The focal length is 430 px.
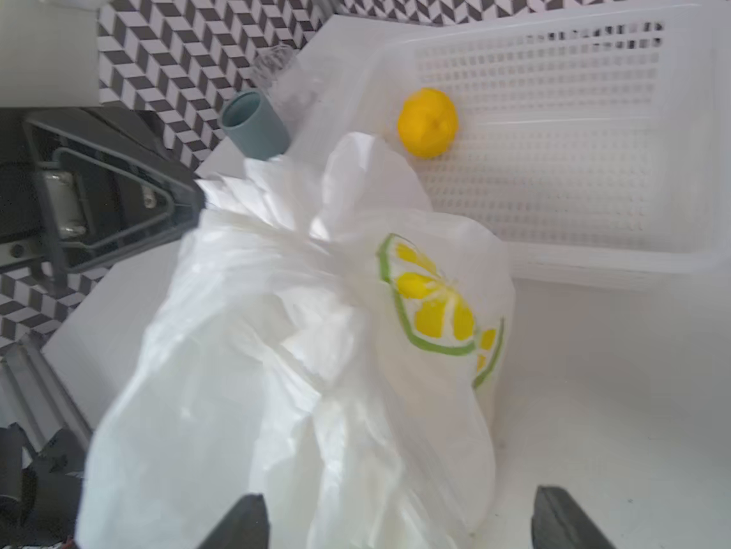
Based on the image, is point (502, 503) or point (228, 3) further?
point (228, 3)

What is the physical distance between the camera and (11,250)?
0.627 feet

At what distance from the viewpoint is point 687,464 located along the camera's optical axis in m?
0.305

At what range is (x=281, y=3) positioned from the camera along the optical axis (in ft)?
2.461

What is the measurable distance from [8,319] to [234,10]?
0.558 meters

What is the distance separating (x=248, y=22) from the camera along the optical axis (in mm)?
720

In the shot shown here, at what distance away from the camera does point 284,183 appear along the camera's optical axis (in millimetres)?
155

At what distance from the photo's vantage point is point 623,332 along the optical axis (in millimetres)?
360

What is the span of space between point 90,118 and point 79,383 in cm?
48.0

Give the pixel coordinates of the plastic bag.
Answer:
(294,361)

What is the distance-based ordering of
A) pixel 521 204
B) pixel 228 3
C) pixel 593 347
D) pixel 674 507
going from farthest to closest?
pixel 228 3
pixel 521 204
pixel 593 347
pixel 674 507

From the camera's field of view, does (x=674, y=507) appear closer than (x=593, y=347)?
Yes

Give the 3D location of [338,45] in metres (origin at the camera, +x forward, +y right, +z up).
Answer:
(0.735, -0.045, 0.372)

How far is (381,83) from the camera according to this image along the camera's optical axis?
51.6 cm

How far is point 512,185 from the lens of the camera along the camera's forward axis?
1.539ft

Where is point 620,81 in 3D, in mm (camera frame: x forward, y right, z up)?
(430, 261, 184)

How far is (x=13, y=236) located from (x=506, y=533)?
13.91 inches
